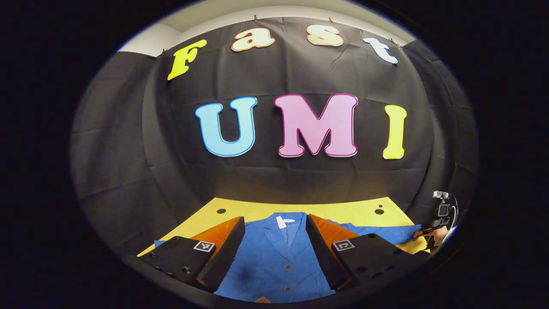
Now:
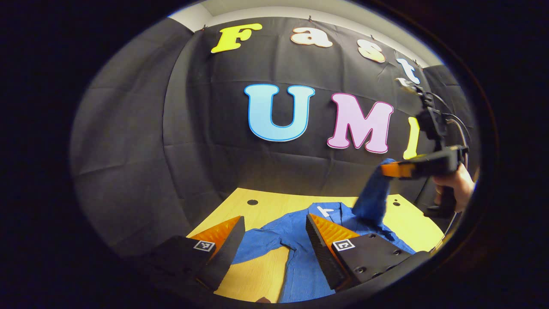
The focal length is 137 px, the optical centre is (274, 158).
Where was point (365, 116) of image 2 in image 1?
[318, 116]
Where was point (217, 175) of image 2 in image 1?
[195, 187]
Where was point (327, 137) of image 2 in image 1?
[278, 147]
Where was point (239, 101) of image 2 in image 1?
[193, 123]
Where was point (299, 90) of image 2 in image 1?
[240, 103]
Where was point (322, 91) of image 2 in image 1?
[265, 97]
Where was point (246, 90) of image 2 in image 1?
[196, 112]
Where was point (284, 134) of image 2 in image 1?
[235, 149]
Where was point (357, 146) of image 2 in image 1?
[314, 151]
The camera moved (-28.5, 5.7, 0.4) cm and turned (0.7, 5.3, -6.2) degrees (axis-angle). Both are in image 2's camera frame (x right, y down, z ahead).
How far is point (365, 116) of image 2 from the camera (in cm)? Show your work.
Same point in image 1: (318, 116)
Lens distortion: too large to triangulate
Depth ≈ 54.0 cm
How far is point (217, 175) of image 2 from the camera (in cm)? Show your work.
Same point in image 1: (195, 187)
Lens distortion: too large to triangulate
Depth ≈ 70.2 cm
